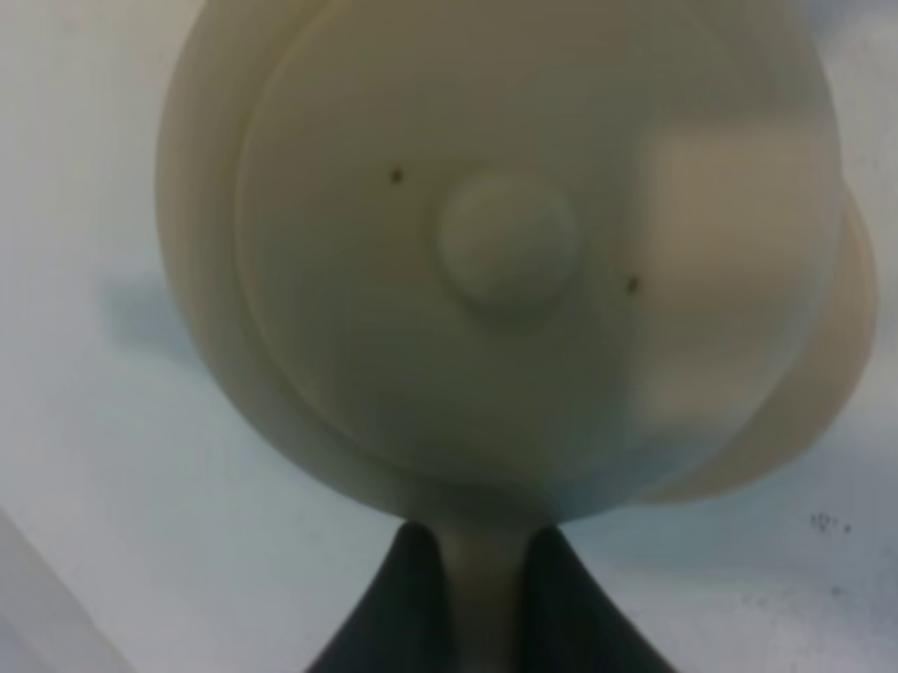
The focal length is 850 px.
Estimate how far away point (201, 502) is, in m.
0.300
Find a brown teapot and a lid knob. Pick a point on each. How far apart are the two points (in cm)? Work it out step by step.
Brown teapot: pixel (521, 338), depth ≈ 9.6 cm
Lid knob: pixel (508, 241), depth ≈ 9.1 cm
Gap in the image plane ≈ 1.0 cm
Depth gap = 9.6 - 9.1 = 0.5 cm
Straight-line distance = √(gap in the image plane² + depth gap²) = √(1.0² + 0.5²) = 1.1 cm
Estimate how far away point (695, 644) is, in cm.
24.6
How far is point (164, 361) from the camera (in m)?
0.275
